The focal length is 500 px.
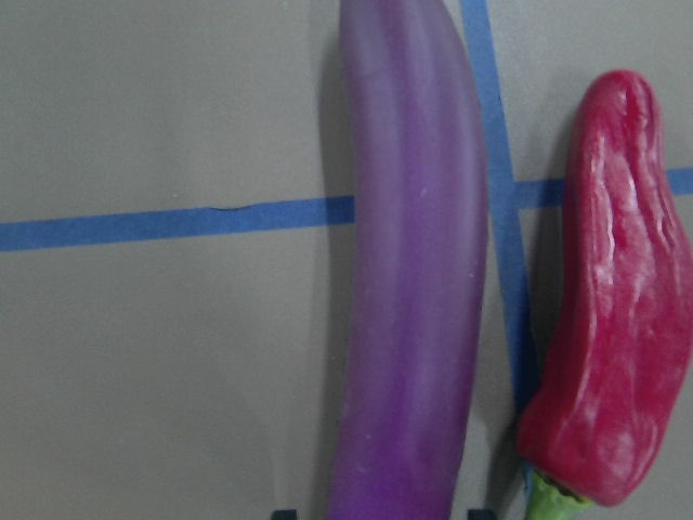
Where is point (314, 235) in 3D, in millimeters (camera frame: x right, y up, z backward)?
(-11, 9, -178)

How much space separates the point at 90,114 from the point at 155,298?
7.1 cm

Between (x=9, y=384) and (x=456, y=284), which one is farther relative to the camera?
(x=9, y=384)

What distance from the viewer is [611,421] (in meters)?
0.142

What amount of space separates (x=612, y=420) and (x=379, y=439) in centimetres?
6.6

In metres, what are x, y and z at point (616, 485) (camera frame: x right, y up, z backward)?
(0.076, -0.063, -0.141)

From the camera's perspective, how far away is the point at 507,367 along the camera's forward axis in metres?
0.175

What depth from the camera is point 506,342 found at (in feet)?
0.577

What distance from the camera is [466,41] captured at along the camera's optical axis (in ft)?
0.612

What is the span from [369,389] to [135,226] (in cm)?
10.0

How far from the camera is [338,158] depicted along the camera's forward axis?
18.1cm

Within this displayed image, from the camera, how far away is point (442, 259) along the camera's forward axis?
144mm

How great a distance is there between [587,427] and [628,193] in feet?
0.234

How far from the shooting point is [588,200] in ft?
0.514

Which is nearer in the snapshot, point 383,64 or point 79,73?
point 383,64

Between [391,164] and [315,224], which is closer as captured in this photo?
[391,164]

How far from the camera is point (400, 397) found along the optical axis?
14.0 cm

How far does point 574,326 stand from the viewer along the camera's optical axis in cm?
15.2

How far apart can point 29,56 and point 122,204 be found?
6.6 cm

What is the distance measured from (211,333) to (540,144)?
0.445ft

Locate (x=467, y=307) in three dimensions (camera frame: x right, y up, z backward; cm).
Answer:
(3.5, -1.3, -14.7)
